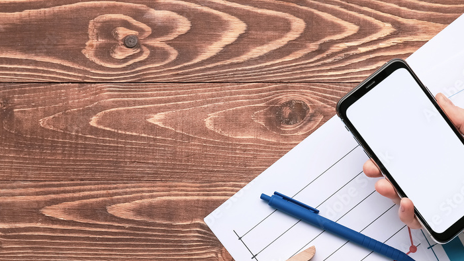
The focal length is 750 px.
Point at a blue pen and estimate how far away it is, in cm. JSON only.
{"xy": [332, 226], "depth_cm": 61.6}
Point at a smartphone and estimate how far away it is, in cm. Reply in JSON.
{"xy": [419, 150], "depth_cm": 59.7}
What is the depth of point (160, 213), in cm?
62.5
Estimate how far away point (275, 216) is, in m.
0.62
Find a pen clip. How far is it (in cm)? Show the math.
Position in the image: (296, 202)
Edge pixels: (273, 193), (318, 212)
Size in pixels = √((318 − 273)² + (212 − 193)²) = 49 px
Actual size ≈ 4.1 cm
Distance = focal length × actual size ÷ size in pixels = 750 × 4.1 ÷ 49 = 62.8 cm
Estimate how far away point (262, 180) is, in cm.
62.4
